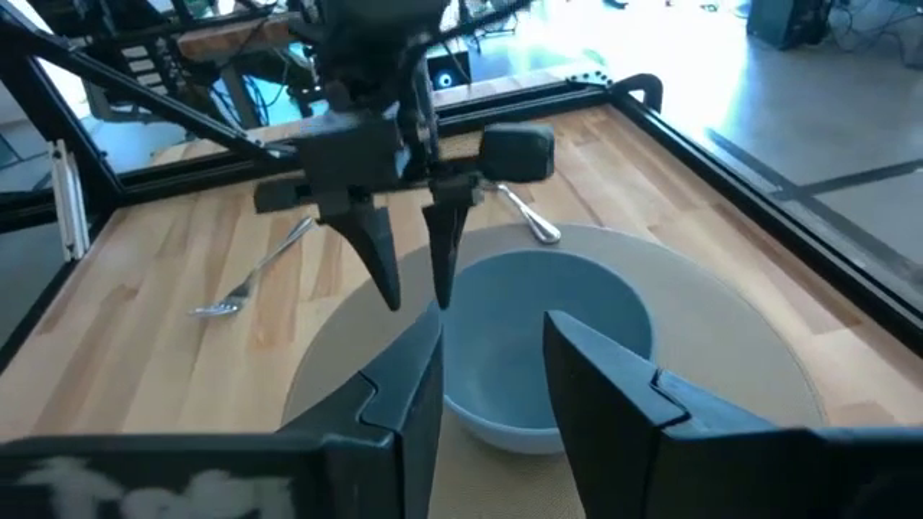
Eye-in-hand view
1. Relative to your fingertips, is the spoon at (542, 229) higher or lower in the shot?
higher
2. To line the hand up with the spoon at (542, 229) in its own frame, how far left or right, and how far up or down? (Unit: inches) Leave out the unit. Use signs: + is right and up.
(2.9, -3.5)
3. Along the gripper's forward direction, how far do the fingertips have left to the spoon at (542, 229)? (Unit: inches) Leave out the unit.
14.3
